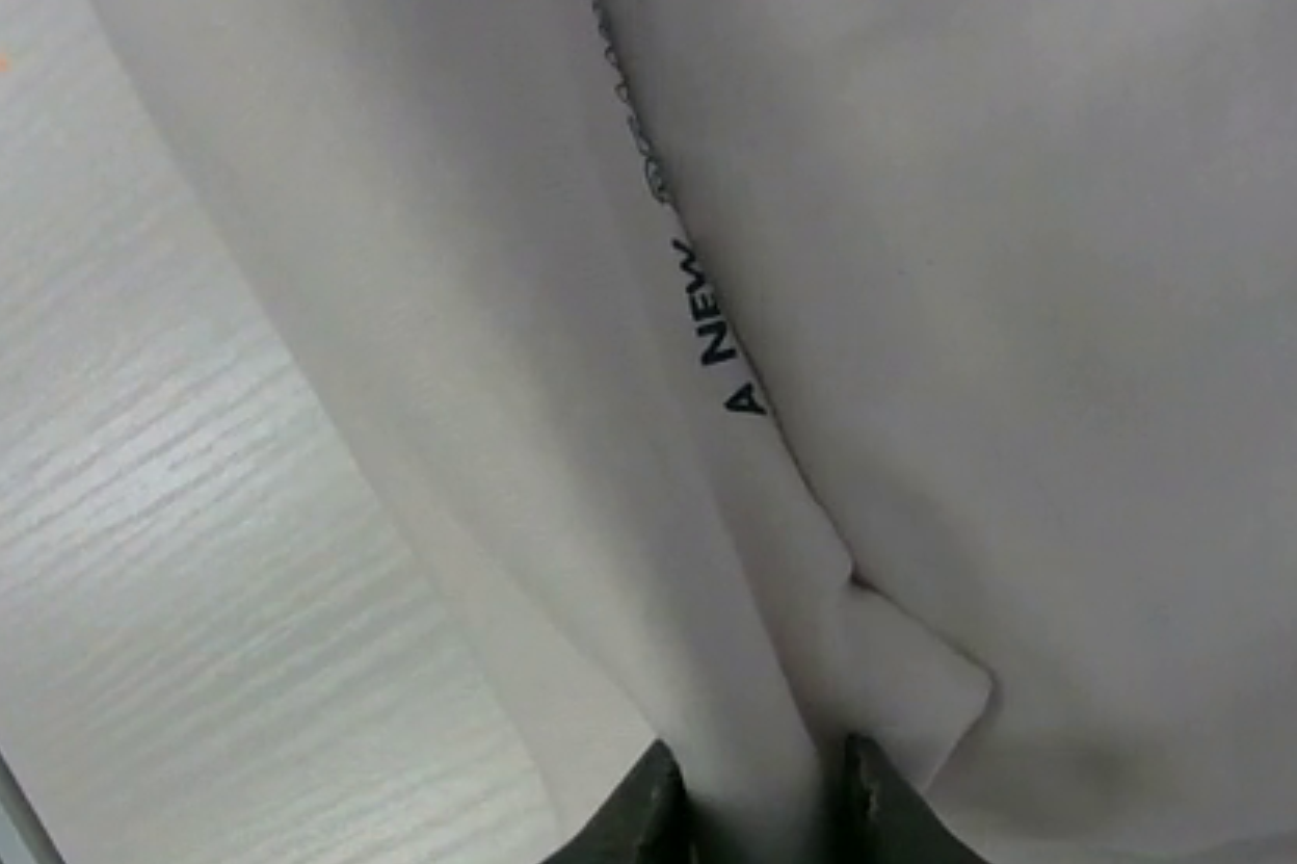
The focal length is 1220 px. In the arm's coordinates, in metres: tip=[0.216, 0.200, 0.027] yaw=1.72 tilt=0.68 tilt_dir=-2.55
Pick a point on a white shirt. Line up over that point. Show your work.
White shirt: pixel (1192, 322)
Spot straight below the gripper: (764, 775)
Gap right in the picture ≈ 0.046 m
Gap up in the picture ≈ 0.054 m
Picture right, in the arm's axes = (cos(yaw), sin(yaw)) = (cos(1.72), sin(1.72)) = (-0.149, 0.989)
Picture up, in the arm's axes = (-sin(yaw), cos(yaw)) = (-0.989, -0.149)
Move = gap right * picture right + gap up * picture up = 0.046 * (-0.149, 0.989) + 0.054 * (-0.989, -0.149) = (-0.060, 0.037) m
Target = tip + move = (0.216, 0.200) + (-0.060, 0.037) = (0.156, 0.237) m
Distance to move = sqrt((-0.060)^2 + 0.037^2) = 0.070 m
Lined up before moving (within 0.02 m)? 0.070 >= 0.02, so no
